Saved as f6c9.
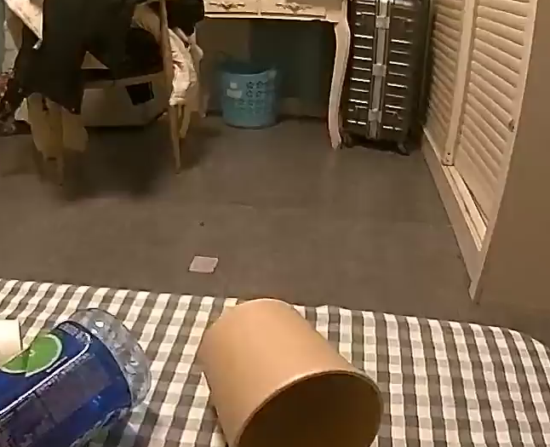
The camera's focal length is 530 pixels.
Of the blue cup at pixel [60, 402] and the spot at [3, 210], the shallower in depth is the blue cup at pixel [60, 402].
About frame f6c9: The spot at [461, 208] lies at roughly 1.63 metres from the camera.
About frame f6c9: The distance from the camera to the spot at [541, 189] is 1.17 metres.
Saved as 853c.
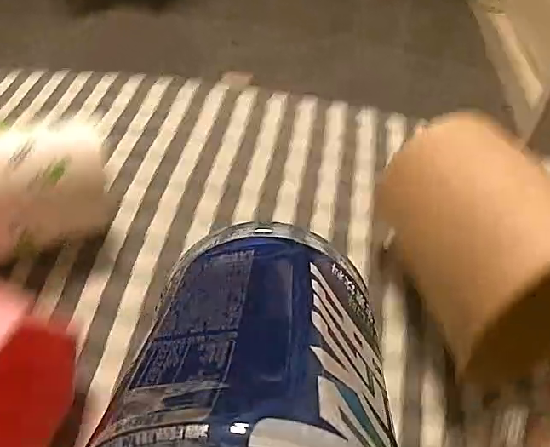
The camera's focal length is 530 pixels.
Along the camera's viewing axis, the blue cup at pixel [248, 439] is 0.07 metres out.
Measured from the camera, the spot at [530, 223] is 0.16 metres away.
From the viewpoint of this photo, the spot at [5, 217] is 0.19 metres away.
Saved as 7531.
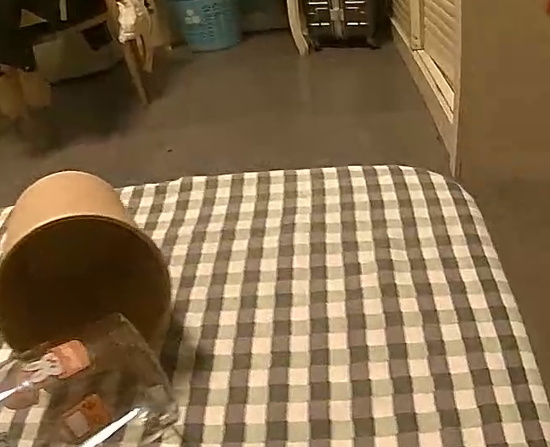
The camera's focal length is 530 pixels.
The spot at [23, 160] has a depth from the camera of 1.78 metres.
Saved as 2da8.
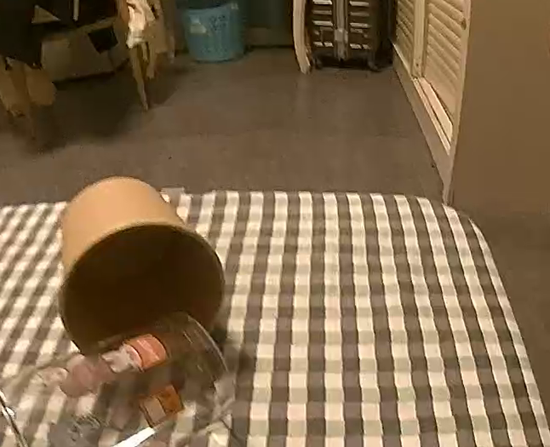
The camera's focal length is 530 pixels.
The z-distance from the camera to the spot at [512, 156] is 1.23 metres.
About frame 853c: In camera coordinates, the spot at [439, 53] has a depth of 1.60 metres.
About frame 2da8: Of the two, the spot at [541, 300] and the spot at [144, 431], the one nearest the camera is the spot at [144, 431].
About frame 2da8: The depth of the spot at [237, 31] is 2.48 metres.
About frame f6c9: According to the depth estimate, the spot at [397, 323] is 0.42 metres from the camera.
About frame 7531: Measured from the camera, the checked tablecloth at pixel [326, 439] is 0.21 metres away.
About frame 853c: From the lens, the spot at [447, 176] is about 0.20 metres away.
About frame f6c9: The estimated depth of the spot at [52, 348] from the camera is 0.27 metres.
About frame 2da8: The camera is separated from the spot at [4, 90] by 1.89 metres.
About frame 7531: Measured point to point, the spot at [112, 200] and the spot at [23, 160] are 1.76 metres apart.
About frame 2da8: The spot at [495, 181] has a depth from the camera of 1.28 metres.
